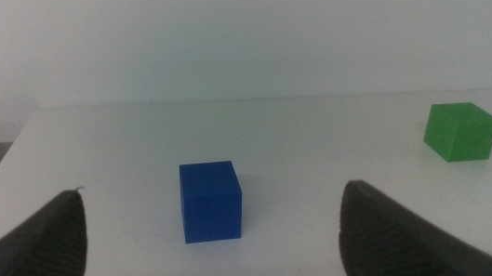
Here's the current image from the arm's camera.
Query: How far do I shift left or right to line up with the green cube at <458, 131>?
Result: Approximately 27.8 centimeters to the right.
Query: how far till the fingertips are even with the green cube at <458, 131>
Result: 31.3 centimeters.
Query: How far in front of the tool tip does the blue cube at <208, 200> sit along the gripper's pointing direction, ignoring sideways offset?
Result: 20.0 centimeters in the pointing direction.
